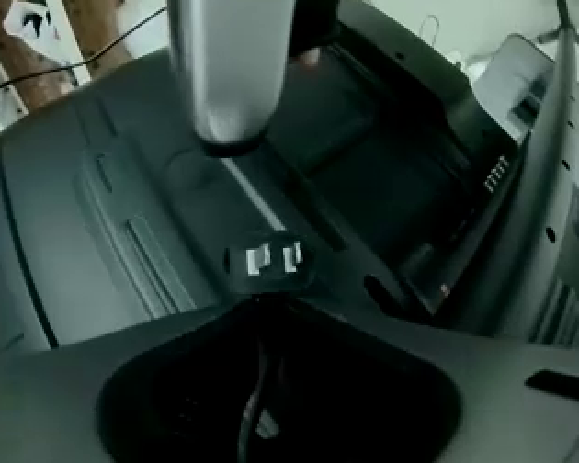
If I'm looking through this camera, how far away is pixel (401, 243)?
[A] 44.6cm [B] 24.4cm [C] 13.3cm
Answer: B
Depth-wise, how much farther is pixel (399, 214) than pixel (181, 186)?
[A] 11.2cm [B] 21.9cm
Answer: A
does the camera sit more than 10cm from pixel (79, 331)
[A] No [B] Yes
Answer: B
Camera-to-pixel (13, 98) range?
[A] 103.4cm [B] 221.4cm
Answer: A
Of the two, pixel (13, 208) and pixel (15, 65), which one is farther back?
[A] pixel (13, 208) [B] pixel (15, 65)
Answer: B
